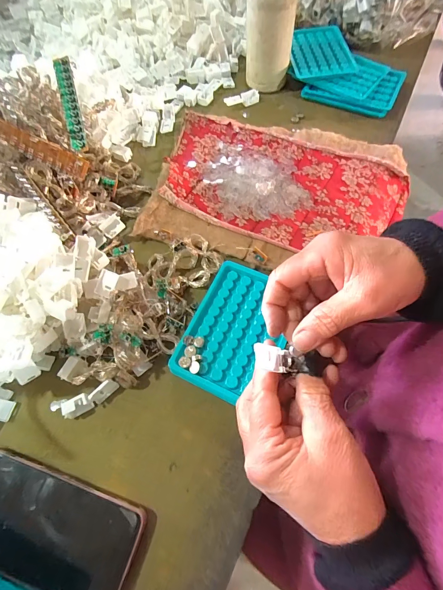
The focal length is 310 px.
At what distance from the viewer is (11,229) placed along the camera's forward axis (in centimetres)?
30.9

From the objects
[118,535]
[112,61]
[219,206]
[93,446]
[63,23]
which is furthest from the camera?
[63,23]

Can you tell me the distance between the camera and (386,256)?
0.218m

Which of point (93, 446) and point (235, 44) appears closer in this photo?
point (93, 446)

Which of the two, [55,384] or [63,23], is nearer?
[55,384]

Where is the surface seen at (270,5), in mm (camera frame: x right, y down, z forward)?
(63, -374, 403)

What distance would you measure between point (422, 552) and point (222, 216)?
1.160 ft

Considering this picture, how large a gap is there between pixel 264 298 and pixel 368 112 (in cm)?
39.0

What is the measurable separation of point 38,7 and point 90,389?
674 mm

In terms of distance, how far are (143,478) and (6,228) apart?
0.275 m

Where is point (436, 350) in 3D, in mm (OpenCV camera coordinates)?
(170, 44, 248)

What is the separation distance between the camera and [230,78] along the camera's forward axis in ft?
1.712

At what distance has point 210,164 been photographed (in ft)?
1.438

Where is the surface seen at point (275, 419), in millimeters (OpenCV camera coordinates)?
(37, 86, 214)

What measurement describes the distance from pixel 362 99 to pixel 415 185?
95.7cm

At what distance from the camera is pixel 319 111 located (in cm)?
48.6

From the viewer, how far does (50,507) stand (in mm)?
276

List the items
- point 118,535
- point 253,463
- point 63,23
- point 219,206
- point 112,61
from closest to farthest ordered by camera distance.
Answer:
point 253,463
point 118,535
point 219,206
point 112,61
point 63,23

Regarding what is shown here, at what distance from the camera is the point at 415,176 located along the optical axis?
4.096 ft

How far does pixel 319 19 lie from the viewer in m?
0.526

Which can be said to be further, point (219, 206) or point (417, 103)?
point (417, 103)

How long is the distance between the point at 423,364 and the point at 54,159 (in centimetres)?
42.9

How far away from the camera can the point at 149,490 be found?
0.283 metres
